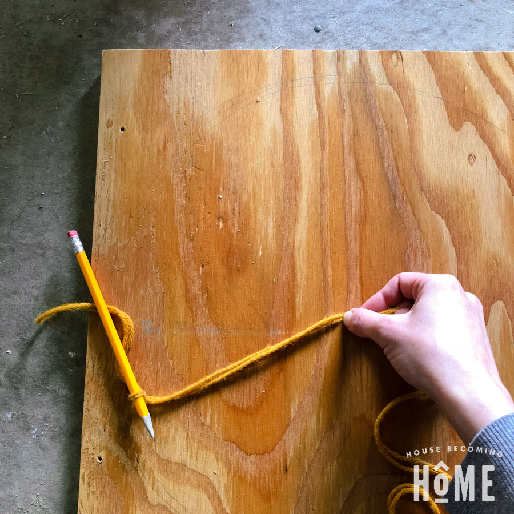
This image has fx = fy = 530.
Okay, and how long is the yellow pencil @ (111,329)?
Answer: approximately 0.180 m
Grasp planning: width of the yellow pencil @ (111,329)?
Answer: approximately 0.008 m
